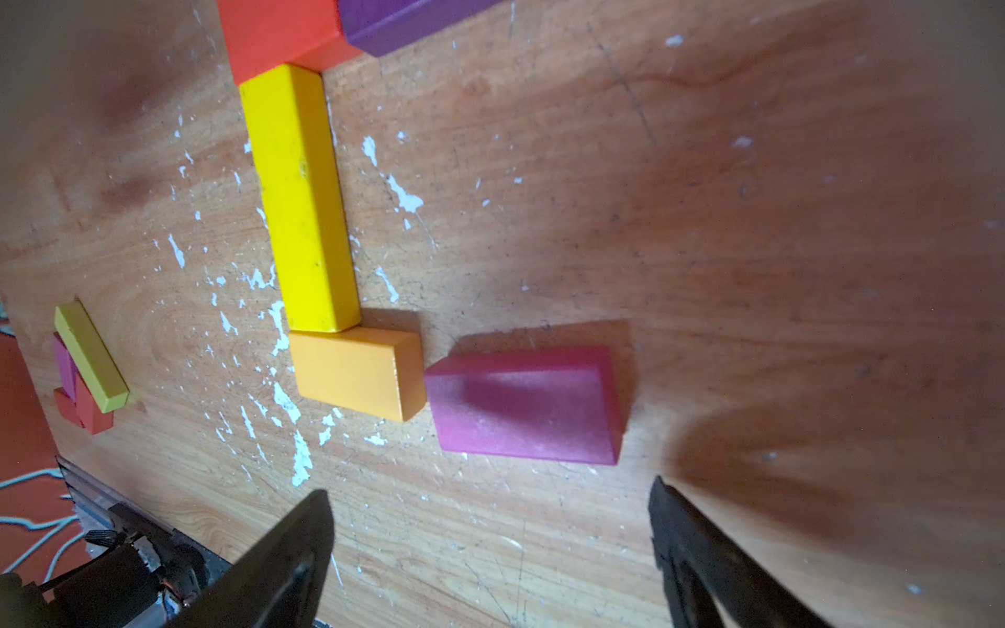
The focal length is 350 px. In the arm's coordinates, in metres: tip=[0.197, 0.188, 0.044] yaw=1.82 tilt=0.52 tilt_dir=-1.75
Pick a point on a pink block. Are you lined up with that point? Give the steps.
Pink block: at (525, 404)
Spot straight below the gripper: (520, 467)
Error right in the picture: about 0.001 m
Error up in the picture: about 0.021 m
Picture right, in the arm's axes = (cos(yaw), sin(yaw)) = (cos(1.82), sin(1.82)) = (-0.247, 0.969)
Picture up, in the arm's axes = (-sin(yaw), cos(yaw)) = (-0.969, -0.247)
Move = error right * picture right + error up * picture up = 0.001 * (-0.247, 0.969) + 0.021 * (-0.969, -0.247) = (-0.021, -0.004) m
Target = tip + move = (0.197, 0.188) + (-0.021, -0.004) = (0.176, 0.184) m
Distance to move = sqrt((-0.021)^2 + (-0.004)^2) = 0.021 m
Lined up (within 0.02 m)? 0.021 >= 0.02, so no
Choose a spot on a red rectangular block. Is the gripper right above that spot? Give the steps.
Red rectangular block: at (274, 33)
Spot straight below the gripper: (520, 467)
Error right in the picture: about -0.094 m
Error up in the picture: about 0.127 m
Picture right, in the arm's axes = (cos(yaw), sin(yaw)) = (cos(1.82), sin(1.82)) = (-0.247, 0.969)
Picture up, in the arm's axes = (-sin(yaw), cos(yaw)) = (-0.969, -0.247)
Move = error right * picture right + error up * picture up = -0.094 * (-0.247, 0.969) + 0.127 * (-0.969, -0.247) = (-0.100, -0.122) m
Target = tip + move = (0.197, 0.188) + (-0.100, -0.122) = (0.097, 0.066) m
Distance to move = sqrt((-0.100)^2 + (-0.122)^2) = 0.158 m
Lined up (within 0.02 m)? 0.158 >= 0.02, so no
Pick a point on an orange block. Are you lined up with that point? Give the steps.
Orange block: at (96, 422)
Spot straight below the gripper: (520, 467)
Error right in the picture: about -0.426 m
Error up in the picture: about -0.108 m, after correcting for the viewing angle (in raw pixels, the point is above the landing spot)
Picture right, in the arm's axes = (cos(yaw), sin(yaw)) = (cos(1.82), sin(1.82)) = (-0.247, 0.969)
Picture up, in the arm's axes = (-sin(yaw), cos(yaw)) = (-0.969, -0.247)
Move = error right * picture right + error up * picture up = -0.426 * (-0.247, 0.969) + (-0.108) * (-0.969, -0.247) = (0.210, -0.386) m
Target = tip + move = (0.197, 0.188) + (0.210, -0.386) = (0.407, -0.198) m
Distance to move = sqrt(0.210^2 + (-0.386)^2) = 0.439 m
Lined up (within 0.02 m)? 0.439 >= 0.02, so no
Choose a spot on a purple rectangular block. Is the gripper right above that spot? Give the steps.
Purple rectangular block: at (382, 24)
Spot straight below the gripper: (520, 467)
Error right in the picture: about -0.047 m
Error up in the picture: about 0.121 m
Picture right, in the arm's axes = (cos(yaw), sin(yaw)) = (cos(1.82), sin(1.82)) = (-0.247, 0.969)
Picture up, in the arm's axes = (-sin(yaw), cos(yaw)) = (-0.969, -0.247)
Move = error right * picture right + error up * picture up = -0.047 * (-0.247, 0.969) + 0.121 * (-0.969, -0.247) = (-0.106, -0.075) m
Target = tip + move = (0.197, 0.188) + (-0.106, -0.075) = (0.091, 0.113) m
Distance to move = sqrt((-0.106)^2 + (-0.075)^2) = 0.130 m
Lined up (within 0.02 m)? 0.130 >= 0.02, so no
